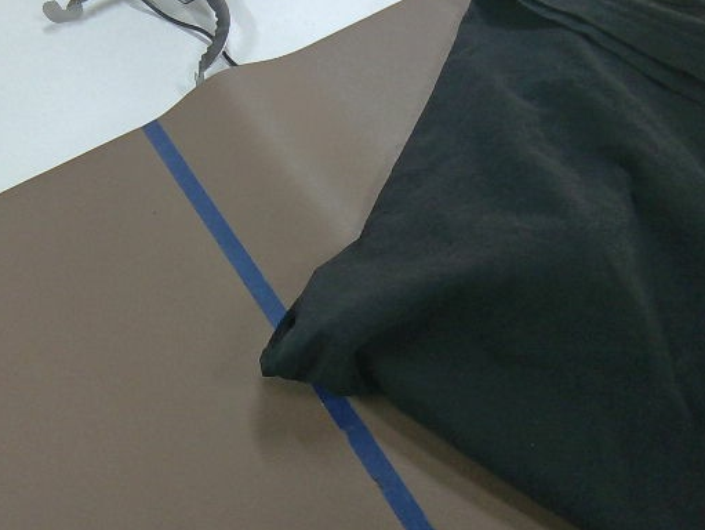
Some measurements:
1. is the spot at 0,198 behind the spot at 639,492 depth-wise
Format: JSON
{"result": true}
2. Quick one: depth of the spot at 197,504? (in mm) Format: JSON
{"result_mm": 265}
3. What's the camera depth reading for the spot at 119,268? (in mm) Format: JSON
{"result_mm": 319}
